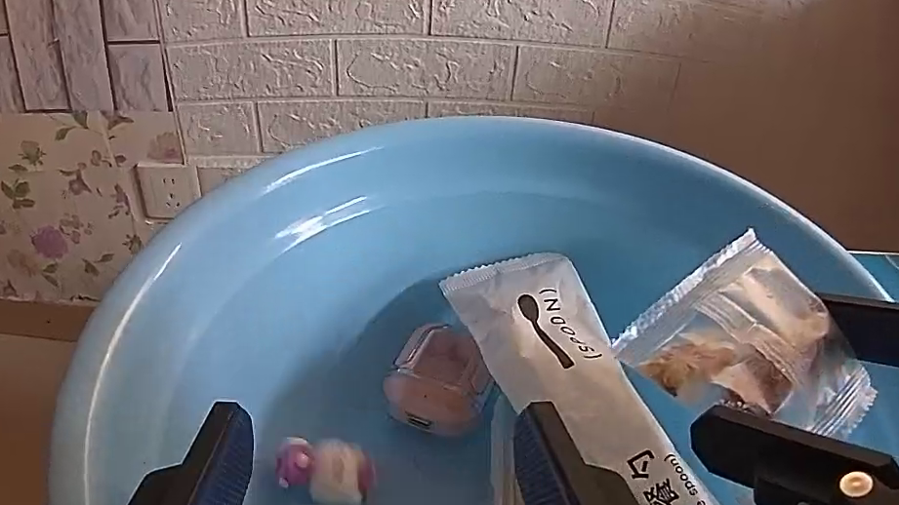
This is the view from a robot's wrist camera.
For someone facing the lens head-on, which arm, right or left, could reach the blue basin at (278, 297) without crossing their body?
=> right
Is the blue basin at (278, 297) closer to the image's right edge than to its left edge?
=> no
